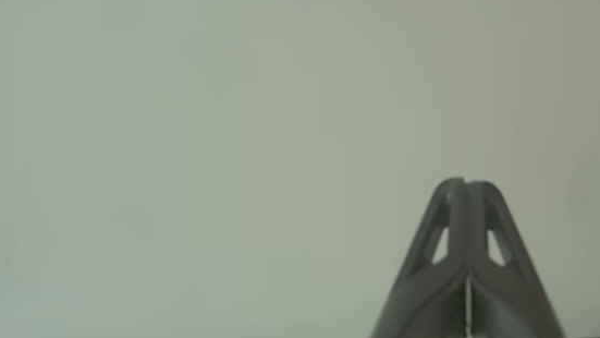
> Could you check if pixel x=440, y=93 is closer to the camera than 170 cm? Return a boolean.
true
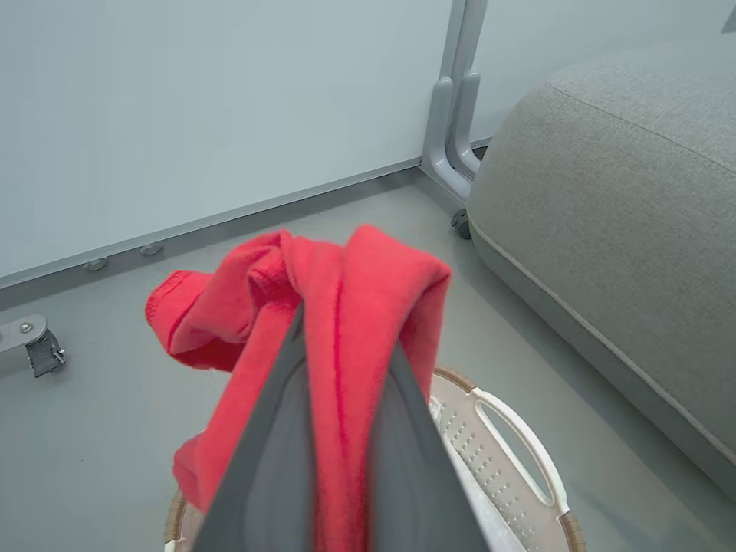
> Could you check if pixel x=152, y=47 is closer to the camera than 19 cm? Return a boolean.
false
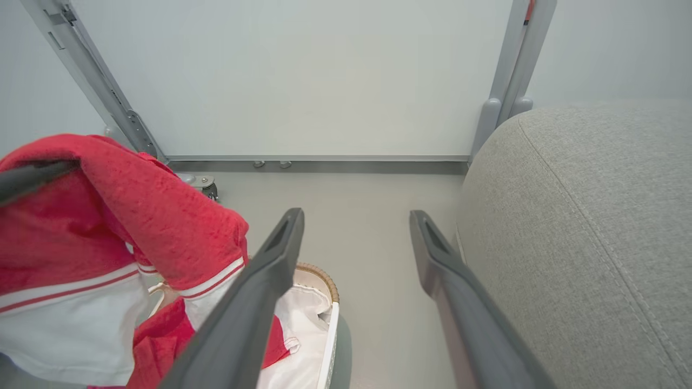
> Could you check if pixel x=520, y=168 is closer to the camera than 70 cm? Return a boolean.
true
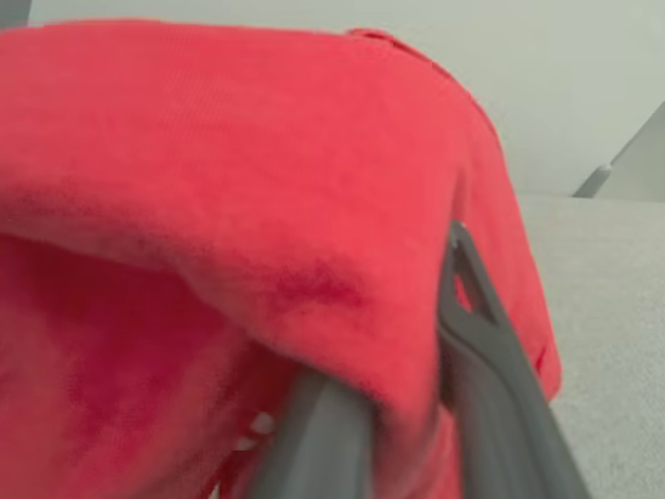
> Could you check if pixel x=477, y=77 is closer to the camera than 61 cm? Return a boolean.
false
